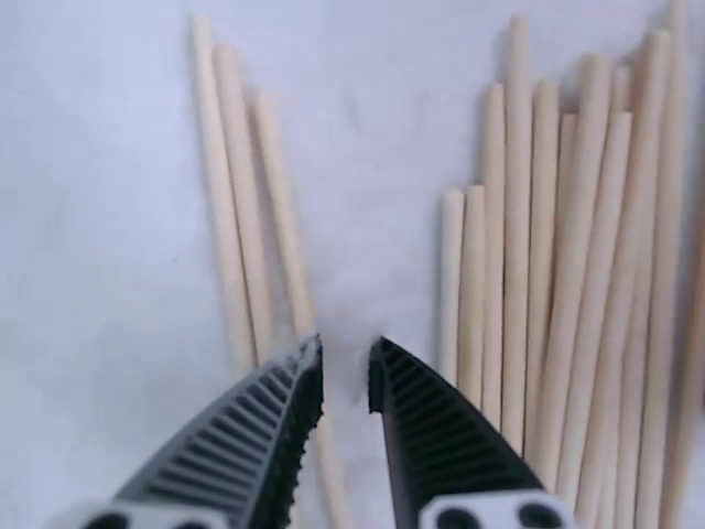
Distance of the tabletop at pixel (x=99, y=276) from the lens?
130 millimetres
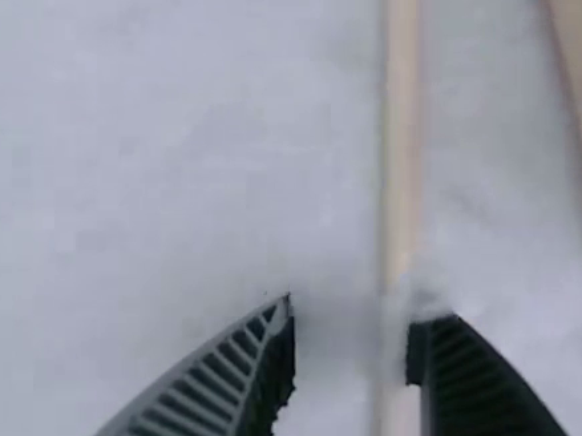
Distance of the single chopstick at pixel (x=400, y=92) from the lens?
132 millimetres
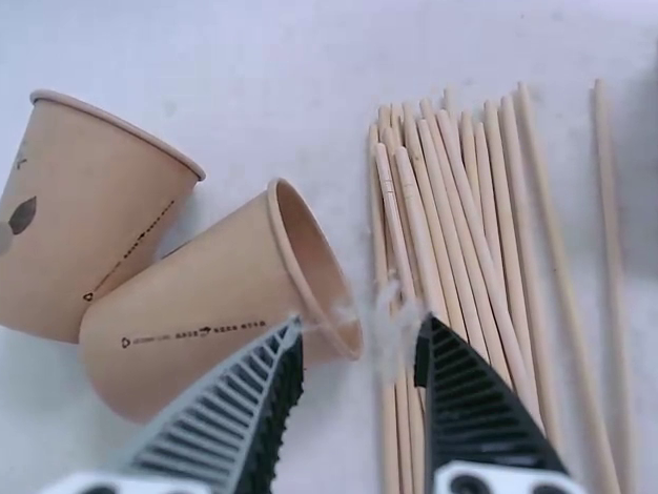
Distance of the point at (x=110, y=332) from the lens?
157 millimetres
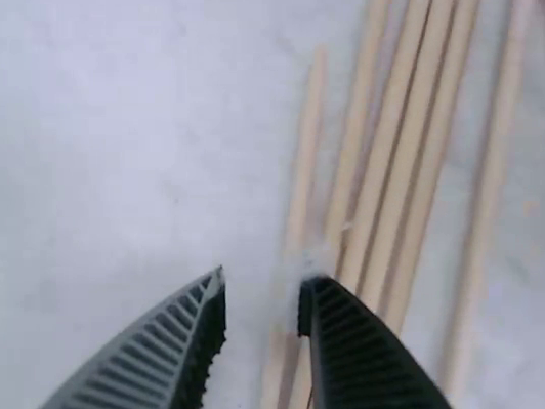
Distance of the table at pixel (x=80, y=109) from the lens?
164 millimetres
